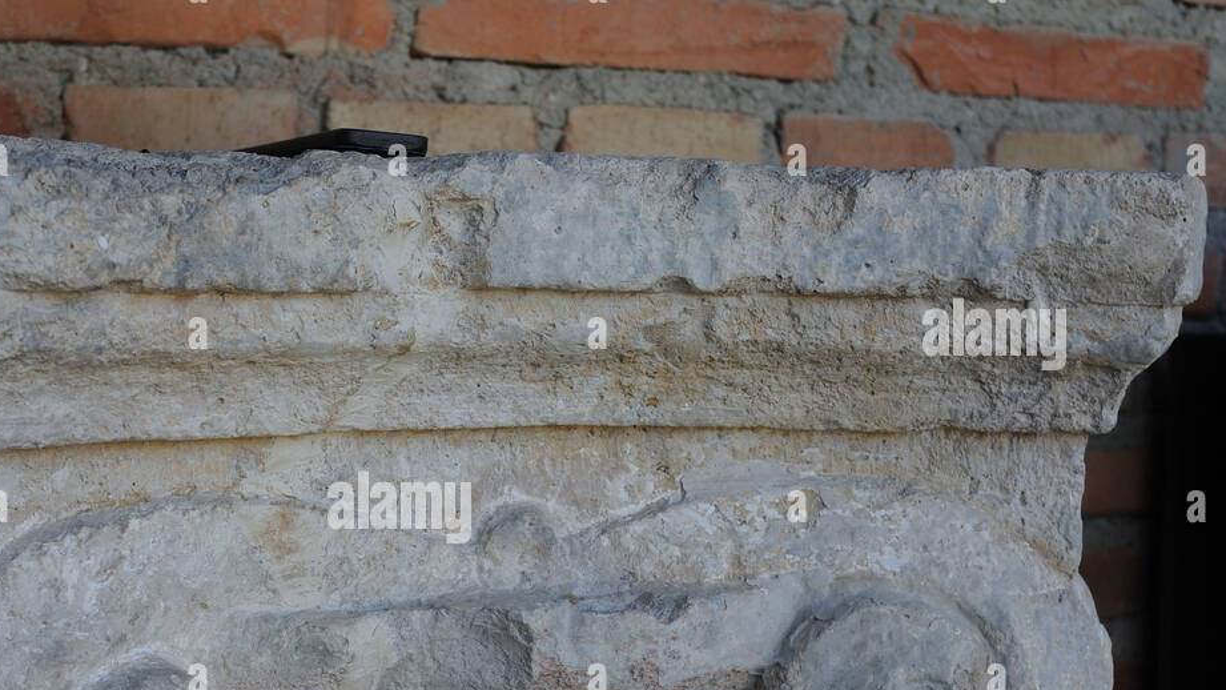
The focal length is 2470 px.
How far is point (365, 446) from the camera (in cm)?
94.9
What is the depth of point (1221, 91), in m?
1.396
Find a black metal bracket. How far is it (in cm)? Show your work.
Pixel: (346, 144)
Endpoints: (237, 149), (427, 141)
Span in pixels = sqrt((427 - 237)**2 + (149 - 141)**2) = 190 px
Actual span ~ 7.6 cm
Distance = focal length * actual span / span in pixels = 2470 * 7.6 / 190 = 98.8 cm
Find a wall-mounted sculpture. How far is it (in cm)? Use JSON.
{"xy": [439, 649], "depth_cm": 94.2}
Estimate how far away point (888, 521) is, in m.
0.993
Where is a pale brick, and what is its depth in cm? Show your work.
Pixel: (181, 116)
Endpoints: (65, 115), (306, 120)
Span in pixels = sqrt((306 - 65)**2 + (120 - 115)**2) = 241 px
Actual span ~ 11.7 cm
Distance = focal length * actual span / span in pixels = 2470 * 11.7 / 241 = 119.9 cm
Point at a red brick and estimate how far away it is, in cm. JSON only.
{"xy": [117, 3], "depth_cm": 118.3}
